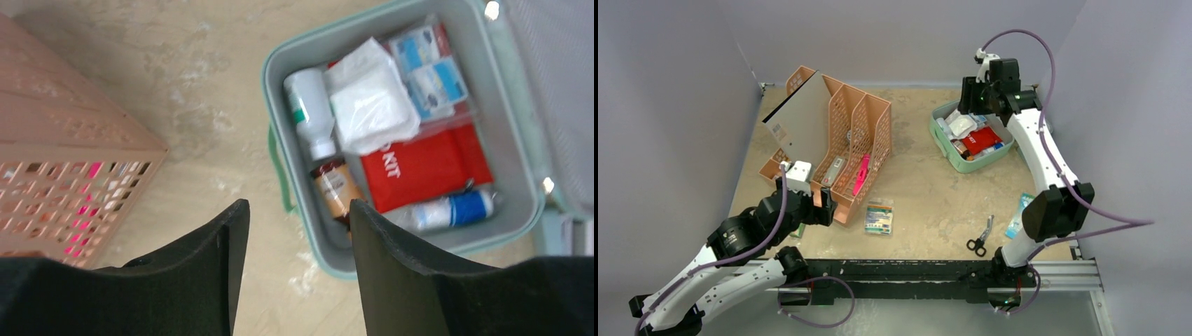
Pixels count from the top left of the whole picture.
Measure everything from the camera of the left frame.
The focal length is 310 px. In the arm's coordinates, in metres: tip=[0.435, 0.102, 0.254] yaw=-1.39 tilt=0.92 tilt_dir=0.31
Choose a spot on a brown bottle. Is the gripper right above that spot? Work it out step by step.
Brown bottle: at (336, 185)
Going straight down, the gripper lands at: (330, 188)
Offset right in the picture ≈ 0.008 m
Offset up in the picture ≈ 0.004 m
Picture right, in the arm's axes = (cos(yaw), sin(yaw)) = (cos(-1.39), sin(-1.39)) = (0.180, -0.984)
Picture up, in the arm's axes = (-sin(yaw), cos(yaw)) = (0.984, 0.180)
Move = offset right × picture right + offset up × picture up = 0.008 × (0.180, -0.984) + 0.004 × (0.984, 0.180) = (0.005, -0.007) m
New position = tip + move = (0.435, 0.102) + (0.005, -0.007) = (0.440, 0.095) m
Length of the move = √(0.005² + (-0.007)²) = 0.009 m
Lined up (within 0.02 m)? 0.009 < 0.02, so yes
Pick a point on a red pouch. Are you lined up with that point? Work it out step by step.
Red pouch: at (428, 168)
Going straight down, the gripper lands at: (330, 188)
Offset right in the picture ≈ 0.109 m
Offset up in the picture ≈ 0.023 m
Picture right, in the arm's axes = (cos(yaw), sin(yaw)) = (cos(-1.39), sin(-1.39)) = (0.180, -0.984)
Picture up, in the arm's axes = (-sin(yaw), cos(yaw)) = (0.984, 0.180)
Move = offset right × picture right + offset up × picture up = 0.109 × (0.180, -0.984) + 0.023 × (0.984, 0.180) = (0.042, -0.103) m
New position = tip + move = (0.435, 0.102) + (0.042, -0.103) = (0.477, -0.001) m
Length of the move = √(0.042² + (-0.103)²) = 0.111 m
Lined up (within 0.02 m)? 0.111 ≥ 0.02, so no
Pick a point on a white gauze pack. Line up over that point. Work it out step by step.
White gauze pack: at (372, 99)
Going straight down, the gripper lands at: (330, 188)
Offset right in the picture ≈ 0.046 m
Offset up in the picture ≈ 0.096 m
Picture right, in the arm's axes = (cos(yaw), sin(yaw)) = (cos(-1.39), sin(-1.39)) = (0.180, -0.984)
Picture up, in the arm's axes = (-sin(yaw), cos(yaw)) = (0.984, 0.180)
Move = offset right × picture right + offset up × picture up = 0.046 × (0.180, -0.984) + 0.096 × (0.984, 0.180) = (0.103, -0.028) m
New position = tip + move = (0.435, 0.102) + (0.103, -0.028) = (0.538, 0.074) m
Length of the move = √(0.103² + (-0.028)²) = 0.107 m
Lined up to begin with (within 0.02 m)? 0.107 ≥ 0.02, so no
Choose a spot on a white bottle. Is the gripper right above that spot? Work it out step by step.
White bottle: at (309, 106)
Going straight down, the gripper lands at: (330, 188)
Offset right in the picture ≈ -0.022 m
Offset up in the picture ≈ 0.091 m
Picture right, in the arm's axes = (cos(yaw), sin(yaw)) = (cos(-1.39), sin(-1.39)) = (0.180, -0.984)
Picture up, in the arm's axes = (-sin(yaw), cos(yaw)) = (0.984, 0.180)
Move = offset right × picture right + offset up × picture up = -0.022 × (0.180, -0.984) + 0.091 × (0.984, 0.180) = (0.086, 0.038) m
New position = tip + move = (0.435, 0.102) + (0.086, 0.038) = (0.521, 0.140) m
Length of the move = √(0.086² + 0.038²) = 0.094 m
Lined up (within 0.02 m)? 0.094 ≥ 0.02, so no
